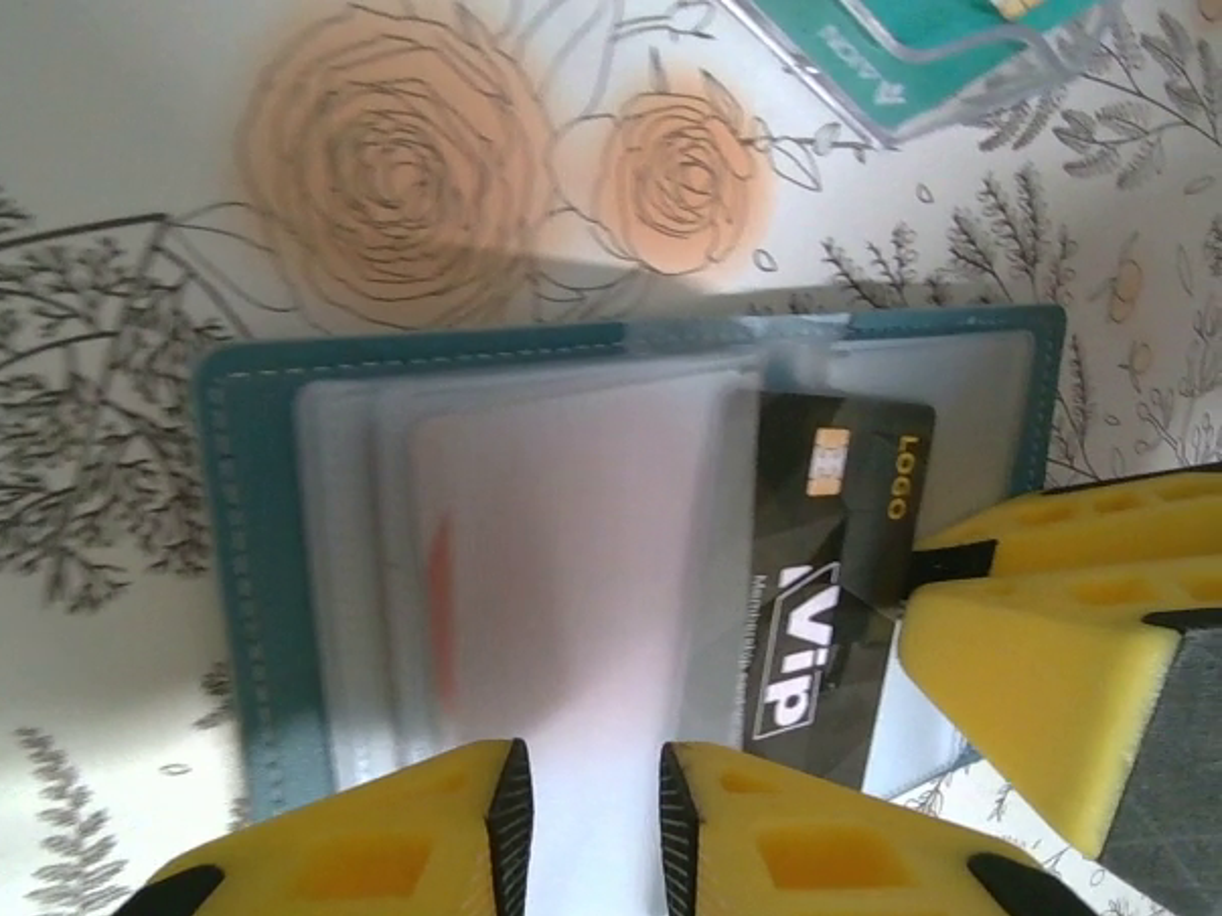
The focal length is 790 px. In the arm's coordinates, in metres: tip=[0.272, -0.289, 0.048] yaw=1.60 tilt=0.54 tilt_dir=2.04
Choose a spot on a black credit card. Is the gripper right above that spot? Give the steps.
Black credit card: pixel (837, 588)
Going straight down, the gripper lands at: (496, 673)
Gap right in the picture ~ 0.060 m
Gap up in the picture ~ 0.006 m
Picture right, in the arm's axes = (cos(yaw), sin(yaw)) = (cos(1.60), sin(1.60)) = (-0.029, 1.000)
Picture up, in the arm's axes = (-sin(yaw), cos(yaw)) = (-1.000, -0.029)
Move = gap right * picture right + gap up * picture up = 0.060 * (-0.029, 1.000) + 0.006 * (-1.000, -0.029) = (-0.008, 0.060) m
Goal = tip + move = (0.272, -0.289) + (-0.008, 0.060) = (0.264, -0.229) m
Length of the move = sqrt((-0.008)**2 + 0.060**2) = 0.061 m
Lined up (within 0.02 m)? 0.061 >= 0.02, so no
